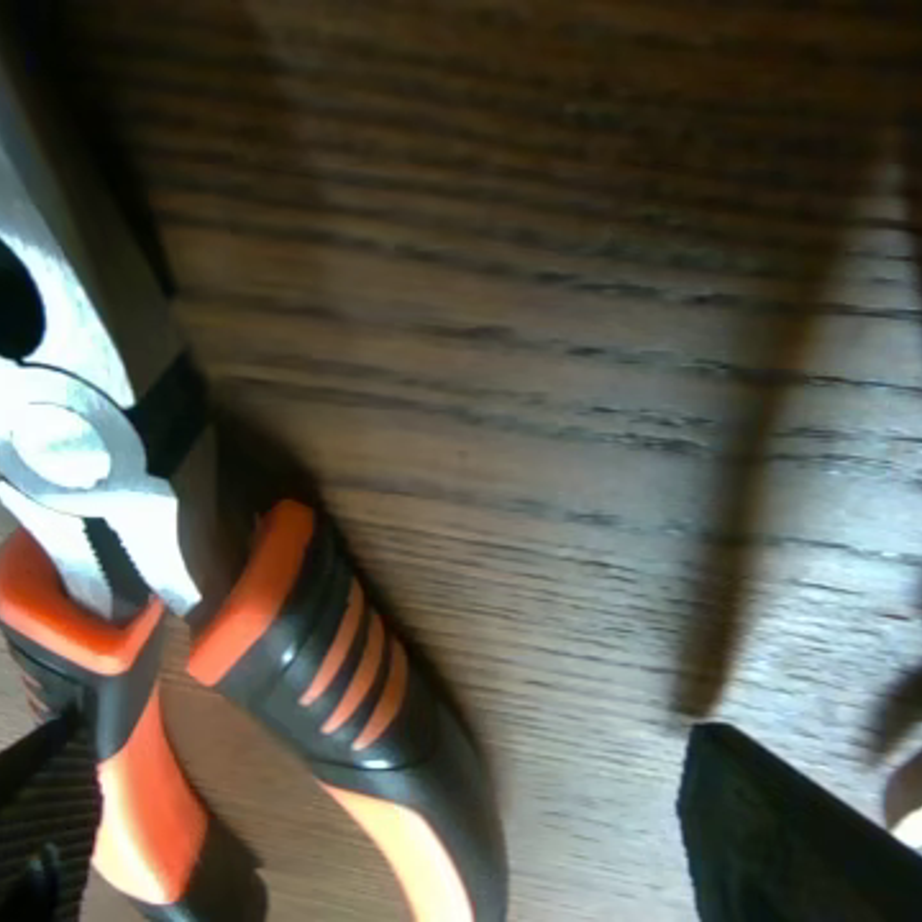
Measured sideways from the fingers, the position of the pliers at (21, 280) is 1 inch to the left.
